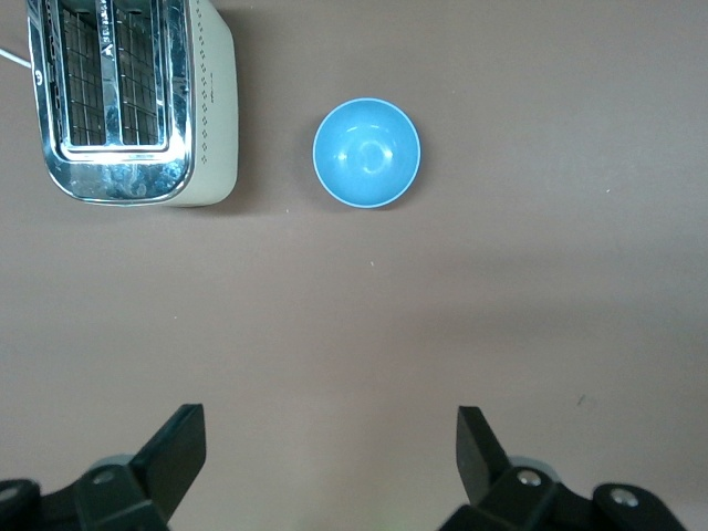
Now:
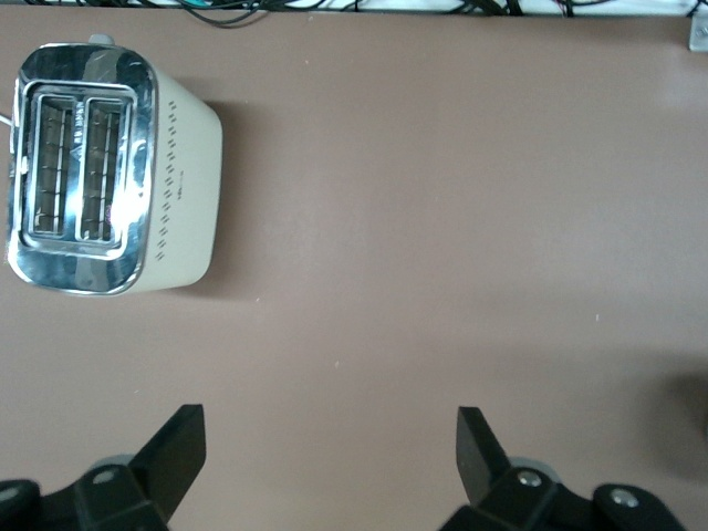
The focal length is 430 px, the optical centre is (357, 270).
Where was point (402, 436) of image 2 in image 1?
[437, 321]
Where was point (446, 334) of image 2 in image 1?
[471, 222]
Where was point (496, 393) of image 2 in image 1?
[520, 271]
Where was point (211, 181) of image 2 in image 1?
[231, 90]
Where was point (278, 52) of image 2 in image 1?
out of view
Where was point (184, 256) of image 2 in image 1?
[219, 163]
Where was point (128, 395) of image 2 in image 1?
[168, 319]
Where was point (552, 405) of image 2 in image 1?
[570, 276]
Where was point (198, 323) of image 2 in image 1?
[230, 240]
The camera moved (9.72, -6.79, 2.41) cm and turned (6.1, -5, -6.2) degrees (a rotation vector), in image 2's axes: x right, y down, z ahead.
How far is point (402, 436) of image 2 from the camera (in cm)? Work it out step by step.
Match in image 1: (437, 321)
Lens distortion: small
Corrected for the turn = (437, 321) rotated by (-6.1, 5, 6.2) degrees = (470, 381)
Parallax in x = 470 - 402 = 68 px
Pixels from centre = 470 - 357 = 113 px
Depth = (focal length × move right - pixels from centre × move ahead) / parallax = (430 × 9.72 - 113 × 2.41) / 68 = (4179.6 - 272.33) / 68 = 3907.27 / 68 = 57.5 cm
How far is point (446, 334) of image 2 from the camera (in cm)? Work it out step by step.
Match in image 1: (471, 222)
Lens distortion: small
Corrected for the turn = (471, 222) rotated by (-6.1, 5, 6.2) degrees = (514, 282)
Parallax in x = 514 - 446 = 68 px
Pixels from centre = 514 - 357 = 157 px
Depth = (focal length × move right - pixels from centre × move ahead) / parallax = (430 × 9.72 - 157 × 2.41) / 68 = (4179.6 - 378.37) / 68 = 3801.23 / 68 = 55.9 cm
